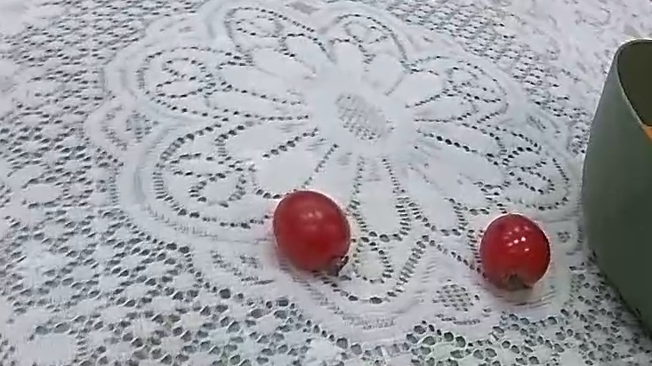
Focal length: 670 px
Question: Would pulling the red cherry tomato near 309,223 toward the small red fruit near 511,247 mean dragging it to the right in the image?
Answer: yes

Question: From the viewpoint of someone facing the lens, which side is the small red fruit near 511,247 on when compared to the red cherry tomato near 309,223, left or right?
Answer: left

